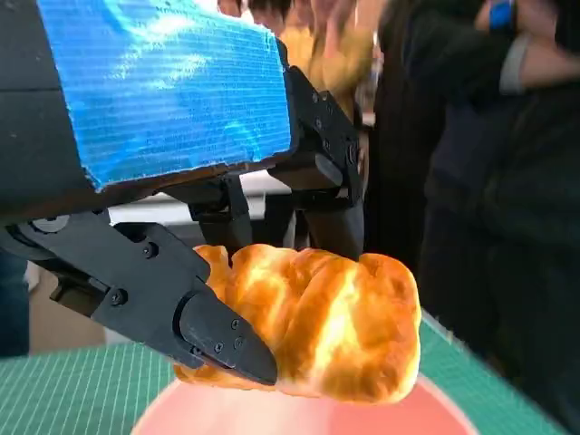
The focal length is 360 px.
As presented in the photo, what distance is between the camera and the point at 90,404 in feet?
1.11

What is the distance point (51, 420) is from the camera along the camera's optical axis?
31.9 centimetres

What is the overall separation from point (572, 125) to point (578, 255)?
0.15 m

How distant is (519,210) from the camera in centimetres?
44.3

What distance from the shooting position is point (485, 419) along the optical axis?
1.088 ft

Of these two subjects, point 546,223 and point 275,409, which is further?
point 546,223

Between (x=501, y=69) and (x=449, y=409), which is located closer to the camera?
(x=449, y=409)

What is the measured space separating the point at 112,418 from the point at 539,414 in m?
0.40

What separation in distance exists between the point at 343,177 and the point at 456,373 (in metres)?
0.36

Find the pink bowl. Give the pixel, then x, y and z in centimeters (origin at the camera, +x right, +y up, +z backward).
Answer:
(272,419), at (-1.3, -15.7, -27.8)

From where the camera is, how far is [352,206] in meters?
0.14

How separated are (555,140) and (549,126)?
0.062 feet

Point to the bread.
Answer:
(335, 322)

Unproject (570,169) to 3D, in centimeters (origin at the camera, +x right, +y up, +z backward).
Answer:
(31.1, 5.6, -38.9)

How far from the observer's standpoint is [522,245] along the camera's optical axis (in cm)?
45.3

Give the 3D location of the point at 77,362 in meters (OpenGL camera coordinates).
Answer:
(-0.236, -0.159, -0.393)

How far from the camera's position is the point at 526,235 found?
44.0 centimetres

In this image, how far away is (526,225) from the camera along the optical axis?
0.44m
